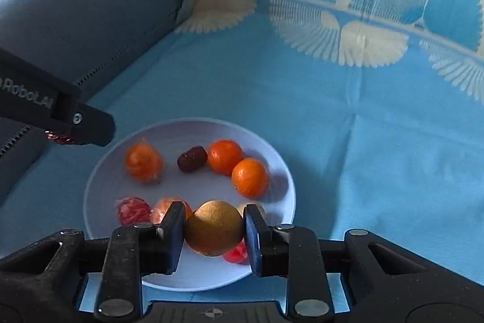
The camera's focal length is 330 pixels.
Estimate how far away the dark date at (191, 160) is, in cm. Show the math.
Actual size: about 3.3 cm
Edge pixels: (178, 167), (207, 152)
Size in the image = sqrt((207 - 178)^2 + (167 - 152)^2) = 33 px
Distance from the camera = focal length * actual size / size in the image = 330 * 3.3 / 33 = 33.0 cm
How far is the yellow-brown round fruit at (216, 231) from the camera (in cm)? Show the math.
Actual size: about 2.1 cm
Edge pixels: (197, 209), (232, 249)
Size in the image = sqrt((232 - 197)^2 + (249 - 209)^2) = 53 px
Distance from the camera = focal length * actual size / size in the image = 330 * 2.1 / 53 = 13.1 cm
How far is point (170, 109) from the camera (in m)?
0.410
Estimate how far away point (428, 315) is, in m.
0.047
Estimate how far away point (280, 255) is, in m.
0.092
